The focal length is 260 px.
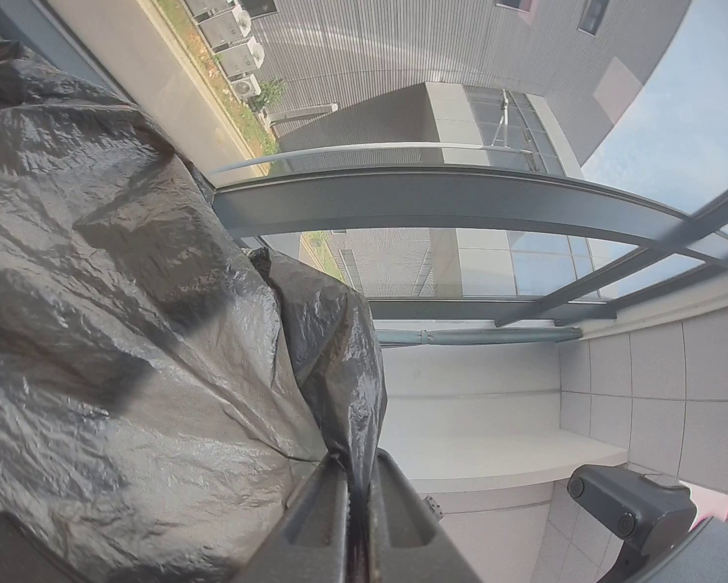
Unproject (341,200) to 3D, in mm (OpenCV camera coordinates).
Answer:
(-60, -257, 703)

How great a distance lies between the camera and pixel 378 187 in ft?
2.310

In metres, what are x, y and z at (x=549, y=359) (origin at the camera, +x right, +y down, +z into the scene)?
(2.509, 0.852, 2.942)

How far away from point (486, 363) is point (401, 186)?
2.916 metres

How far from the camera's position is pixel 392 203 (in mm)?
690

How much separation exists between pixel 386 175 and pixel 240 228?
45.0 centimetres

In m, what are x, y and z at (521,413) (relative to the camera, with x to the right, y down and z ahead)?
(2.055, 1.508, 2.773)

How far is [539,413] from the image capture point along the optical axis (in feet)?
9.059

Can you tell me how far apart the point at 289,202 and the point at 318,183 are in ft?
0.332

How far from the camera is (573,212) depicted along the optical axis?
25.77 inches

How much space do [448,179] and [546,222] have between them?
1.021 feet

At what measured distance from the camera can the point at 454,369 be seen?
115.88 inches

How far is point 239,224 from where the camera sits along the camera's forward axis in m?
0.706

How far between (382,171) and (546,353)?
3481 mm

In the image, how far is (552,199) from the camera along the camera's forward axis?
666 mm

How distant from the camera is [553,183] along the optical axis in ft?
2.227

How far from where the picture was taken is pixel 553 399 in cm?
280.7
